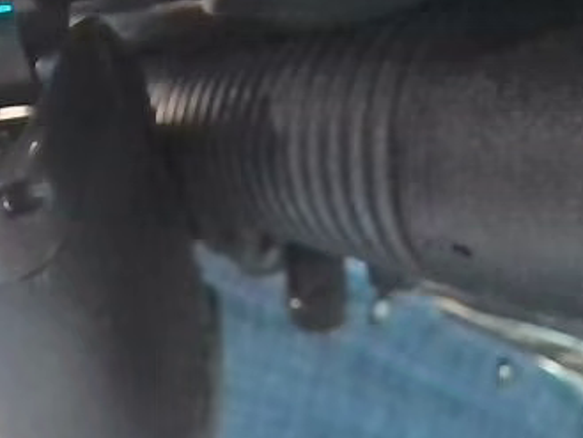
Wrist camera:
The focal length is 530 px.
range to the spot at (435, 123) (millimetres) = 62
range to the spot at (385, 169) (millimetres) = 66
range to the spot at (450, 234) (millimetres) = 63
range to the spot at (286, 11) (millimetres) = 68
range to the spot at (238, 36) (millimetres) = 81
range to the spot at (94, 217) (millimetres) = 64
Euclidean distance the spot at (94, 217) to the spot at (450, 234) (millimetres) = 42
